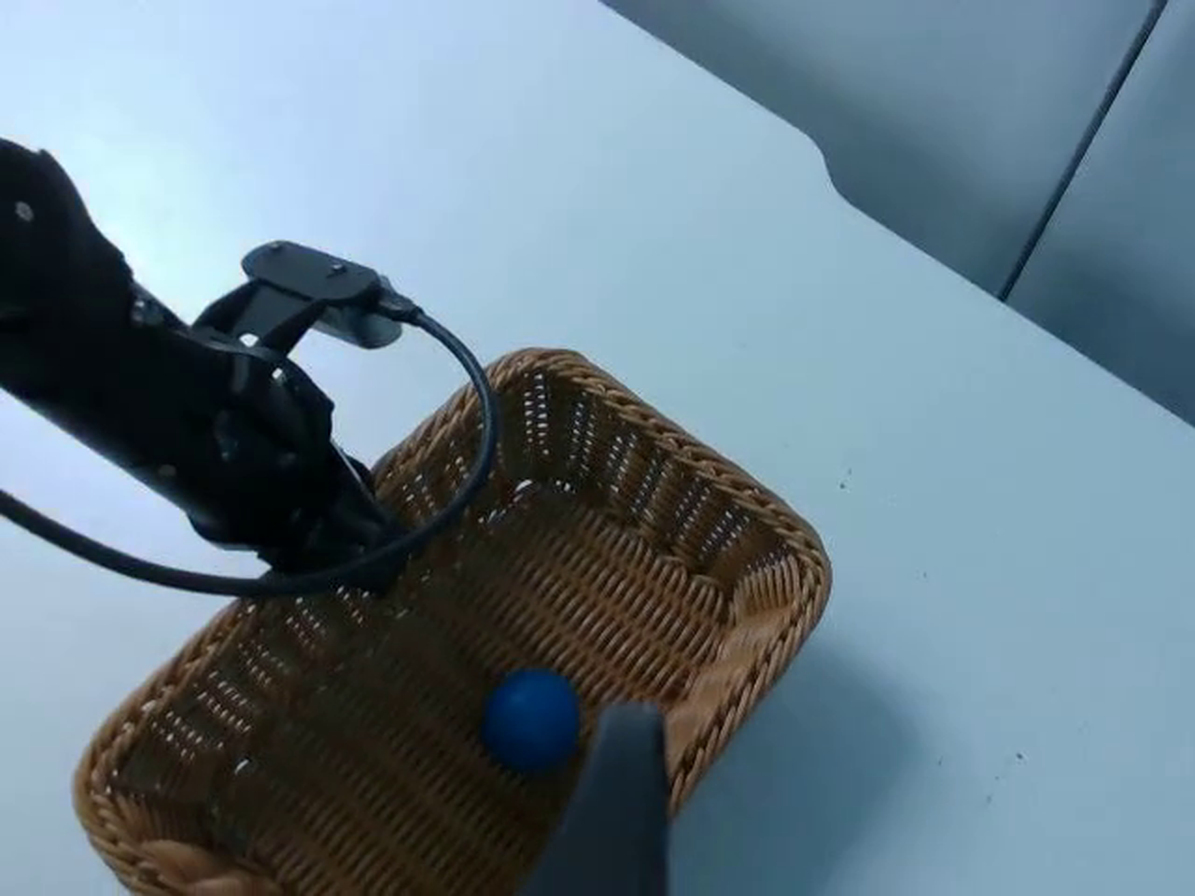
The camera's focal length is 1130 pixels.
(1) how wide is the ball, more than 9.3 cm?
Solution: no
(2) Say the depth of the ball.
Solution: 48.9 cm
(3) Distance of the basket from the lens?
Solution: 52.7 cm
